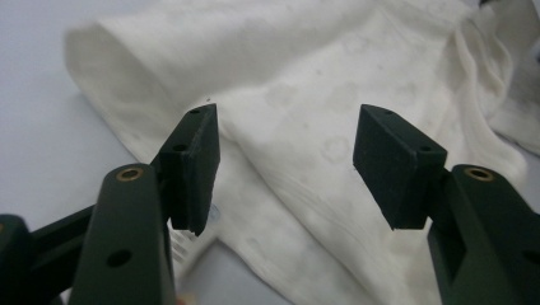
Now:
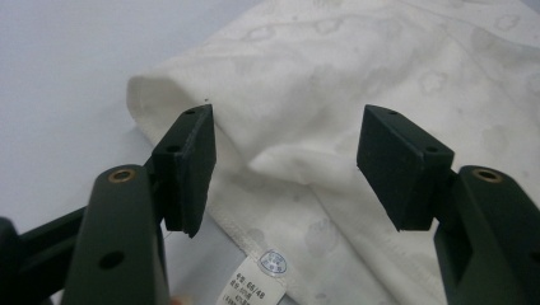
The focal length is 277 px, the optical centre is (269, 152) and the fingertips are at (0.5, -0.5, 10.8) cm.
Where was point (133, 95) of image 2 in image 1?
[71, 54]
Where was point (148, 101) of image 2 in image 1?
[89, 61]
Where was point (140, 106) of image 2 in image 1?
[81, 67]
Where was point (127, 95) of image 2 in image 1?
[65, 53]
